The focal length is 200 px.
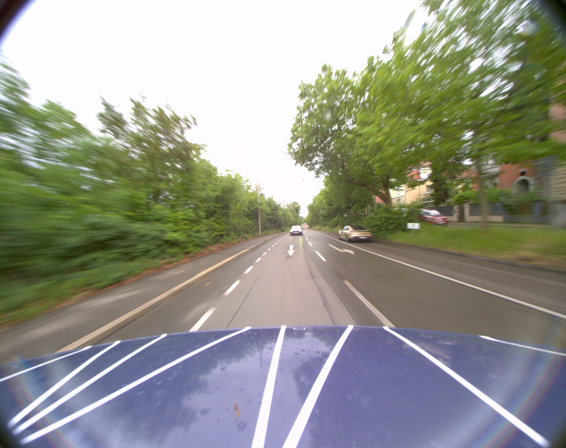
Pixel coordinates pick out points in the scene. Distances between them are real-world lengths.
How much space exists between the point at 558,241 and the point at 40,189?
1563 cm

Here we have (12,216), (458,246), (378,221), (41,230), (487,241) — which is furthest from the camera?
(378,221)

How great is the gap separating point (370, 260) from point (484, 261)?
3.80 metres

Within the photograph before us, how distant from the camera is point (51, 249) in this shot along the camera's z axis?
14.4 feet

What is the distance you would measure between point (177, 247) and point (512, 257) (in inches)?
492

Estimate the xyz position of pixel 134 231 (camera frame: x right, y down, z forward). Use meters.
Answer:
(-4.80, 0.15, 6.38)

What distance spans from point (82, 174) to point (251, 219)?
17.7m

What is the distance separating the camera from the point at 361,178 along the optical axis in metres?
20.6

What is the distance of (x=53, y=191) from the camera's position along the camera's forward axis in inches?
240

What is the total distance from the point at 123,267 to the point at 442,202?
114 feet

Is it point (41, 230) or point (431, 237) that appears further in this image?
point (431, 237)

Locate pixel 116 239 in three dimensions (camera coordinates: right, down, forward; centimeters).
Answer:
(-465, 38, 552)

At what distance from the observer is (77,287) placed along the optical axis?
4.22 metres

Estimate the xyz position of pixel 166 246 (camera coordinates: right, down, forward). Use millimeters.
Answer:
(-4660, 790, 7863)

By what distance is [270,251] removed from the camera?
1247cm

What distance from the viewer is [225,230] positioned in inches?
577

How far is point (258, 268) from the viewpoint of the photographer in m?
7.74

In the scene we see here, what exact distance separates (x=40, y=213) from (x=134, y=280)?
258 cm

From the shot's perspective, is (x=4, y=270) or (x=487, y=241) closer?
(x=4, y=270)

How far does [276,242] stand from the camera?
62.3ft

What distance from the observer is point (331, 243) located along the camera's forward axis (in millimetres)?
16259

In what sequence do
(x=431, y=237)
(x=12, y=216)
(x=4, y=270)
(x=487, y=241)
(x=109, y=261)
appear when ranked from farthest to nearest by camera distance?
(x=431, y=237) → (x=487, y=241) → (x=109, y=261) → (x=12, y=216) → (x=4, y=270)

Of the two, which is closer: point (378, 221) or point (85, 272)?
point (85, 272)
